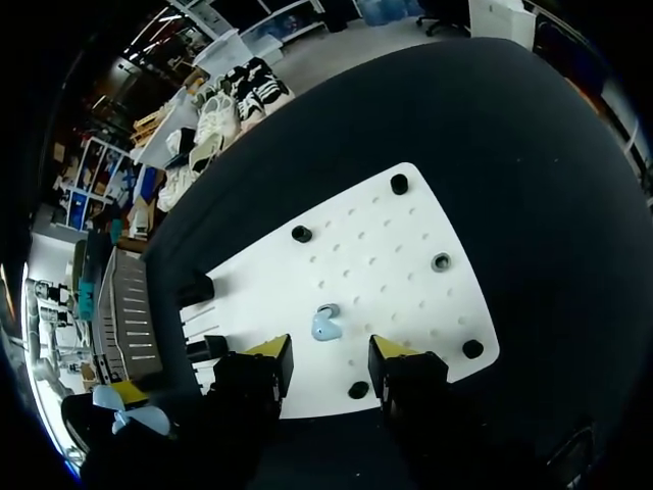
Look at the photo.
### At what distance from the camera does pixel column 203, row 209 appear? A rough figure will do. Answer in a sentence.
Pixel column 203, row 209 is at a depth of 24 centimeters.

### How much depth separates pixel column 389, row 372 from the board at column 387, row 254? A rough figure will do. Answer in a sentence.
The extra depth of the board at column 387, row 254 over pixel column 389, row 372 is 7 centimeters.

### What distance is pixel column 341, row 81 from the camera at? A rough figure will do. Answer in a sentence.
Measured from the camera, pixel column 341, row 81 is 20 centimeters away.

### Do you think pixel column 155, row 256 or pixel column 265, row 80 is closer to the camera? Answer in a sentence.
Of pixel column 155, row 256 and pixel column 265, row 80, the shallower in depth is pixel column 155, row 256.

